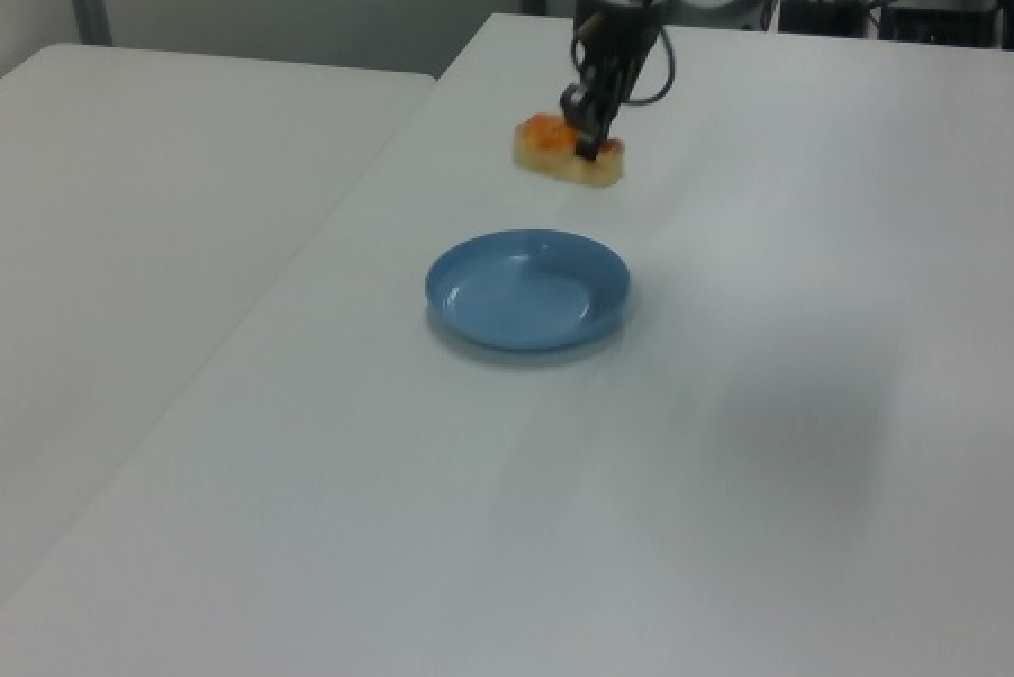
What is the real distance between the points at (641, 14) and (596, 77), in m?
0.07
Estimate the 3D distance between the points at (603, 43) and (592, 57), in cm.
1.7
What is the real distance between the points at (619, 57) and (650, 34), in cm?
3.2
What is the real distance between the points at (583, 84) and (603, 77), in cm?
1.9
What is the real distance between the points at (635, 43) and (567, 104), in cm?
7.6
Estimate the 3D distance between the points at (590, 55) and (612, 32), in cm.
3.2
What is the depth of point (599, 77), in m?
1.18
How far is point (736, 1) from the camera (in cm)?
98.7
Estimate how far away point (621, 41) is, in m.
1.16
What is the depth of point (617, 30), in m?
1.15
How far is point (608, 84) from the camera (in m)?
1.21
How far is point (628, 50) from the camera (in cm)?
116.3
